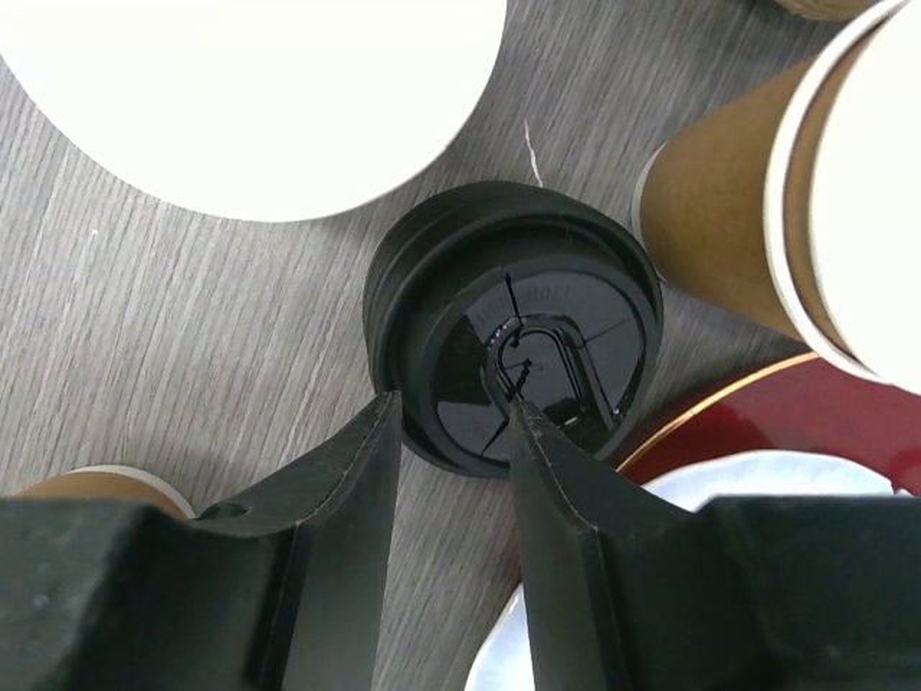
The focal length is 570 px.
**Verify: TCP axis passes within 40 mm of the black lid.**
yes

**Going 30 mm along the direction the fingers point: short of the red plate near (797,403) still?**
yes

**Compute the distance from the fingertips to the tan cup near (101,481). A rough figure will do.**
~116 mm

